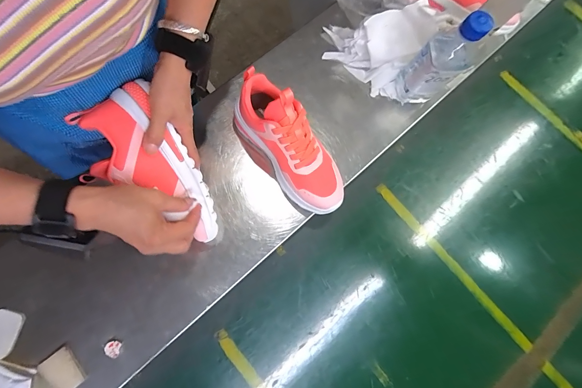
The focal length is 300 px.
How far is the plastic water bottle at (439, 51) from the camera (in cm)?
45.0
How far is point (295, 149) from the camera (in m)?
0.400
